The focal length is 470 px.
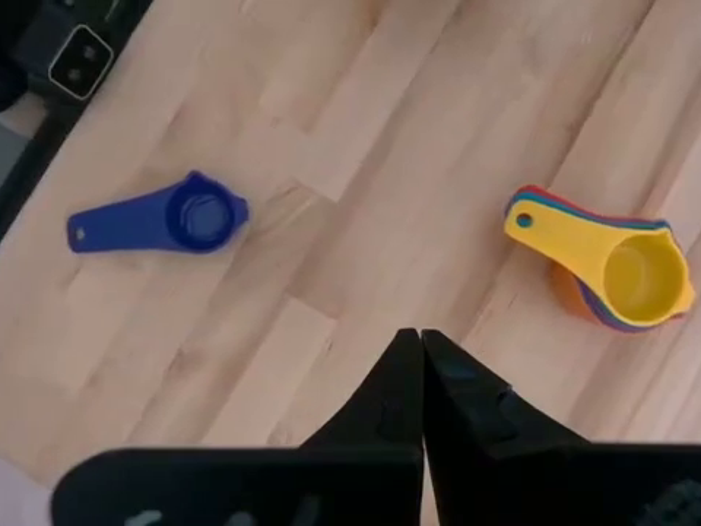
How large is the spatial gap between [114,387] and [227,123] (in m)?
0.215

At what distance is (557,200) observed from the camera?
318 mm

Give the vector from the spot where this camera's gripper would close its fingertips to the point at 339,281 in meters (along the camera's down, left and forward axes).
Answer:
(-0.005, 0.025, 0.261)

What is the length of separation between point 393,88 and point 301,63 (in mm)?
73

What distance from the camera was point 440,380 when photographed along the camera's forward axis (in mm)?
79

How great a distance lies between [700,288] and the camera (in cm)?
38.5

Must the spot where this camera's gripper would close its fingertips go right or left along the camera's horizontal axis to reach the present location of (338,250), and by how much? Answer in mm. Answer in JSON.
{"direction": "left", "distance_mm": 26}

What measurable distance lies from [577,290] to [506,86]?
6.71 inches

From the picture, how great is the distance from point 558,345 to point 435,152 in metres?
0.186

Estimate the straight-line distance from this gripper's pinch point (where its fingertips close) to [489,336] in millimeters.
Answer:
287

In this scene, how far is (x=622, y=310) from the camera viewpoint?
32.8 cm

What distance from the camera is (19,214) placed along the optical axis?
357 millimetres

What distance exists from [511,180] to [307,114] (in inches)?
6.66

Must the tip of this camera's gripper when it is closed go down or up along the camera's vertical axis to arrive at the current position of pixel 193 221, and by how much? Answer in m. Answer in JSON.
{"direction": "up", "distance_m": 0.049}

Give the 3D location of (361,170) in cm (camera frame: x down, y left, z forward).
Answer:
(-7.2, -0.9, 36.9)

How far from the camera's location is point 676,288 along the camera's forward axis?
31.5cm

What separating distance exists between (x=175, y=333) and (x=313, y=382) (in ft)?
0.359

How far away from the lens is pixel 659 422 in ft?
1.259

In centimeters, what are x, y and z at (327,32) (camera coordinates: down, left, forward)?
(-17.7, 1.7, 36.7)

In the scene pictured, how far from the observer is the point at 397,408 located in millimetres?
68

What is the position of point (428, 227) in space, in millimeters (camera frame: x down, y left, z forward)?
(-28, -62, 372)

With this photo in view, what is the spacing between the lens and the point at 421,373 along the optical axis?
0.265 feet
